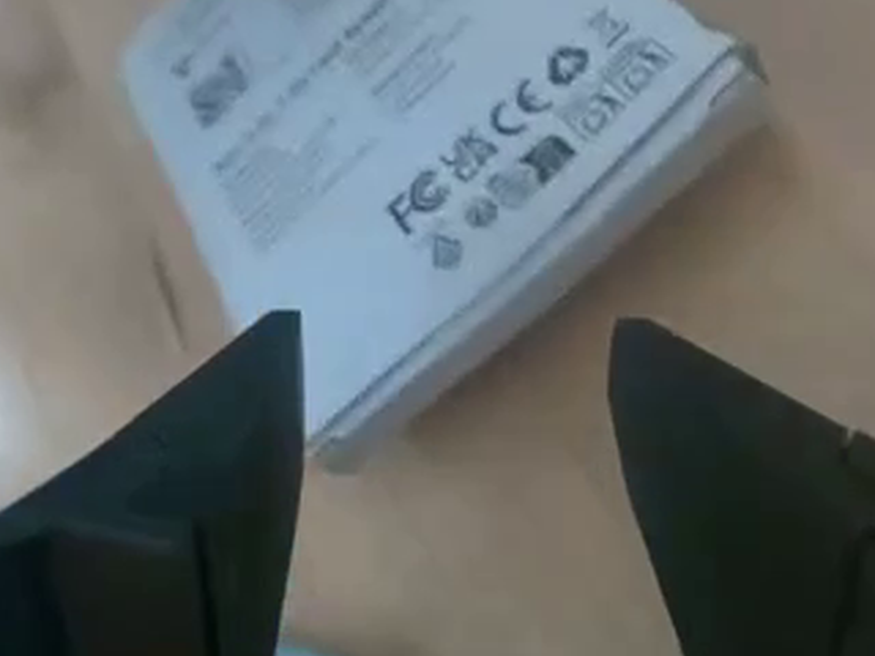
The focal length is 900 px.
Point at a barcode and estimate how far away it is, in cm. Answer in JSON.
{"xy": [220, 91], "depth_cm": 17.7}
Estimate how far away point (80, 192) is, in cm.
21.5
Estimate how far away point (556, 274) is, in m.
0.128
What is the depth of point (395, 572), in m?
0.137
